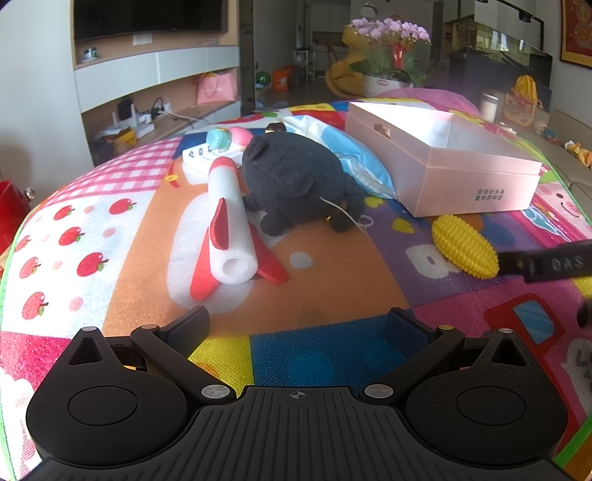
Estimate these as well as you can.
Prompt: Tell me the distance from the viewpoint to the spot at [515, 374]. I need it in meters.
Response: 0.054

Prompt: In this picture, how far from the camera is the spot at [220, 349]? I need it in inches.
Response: 5.5

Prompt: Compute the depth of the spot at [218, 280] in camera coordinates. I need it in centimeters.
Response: 16.7

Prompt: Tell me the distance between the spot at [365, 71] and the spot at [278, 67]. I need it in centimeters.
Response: 355.2

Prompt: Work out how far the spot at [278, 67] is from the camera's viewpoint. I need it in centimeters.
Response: 396.3

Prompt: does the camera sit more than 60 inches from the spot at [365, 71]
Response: no

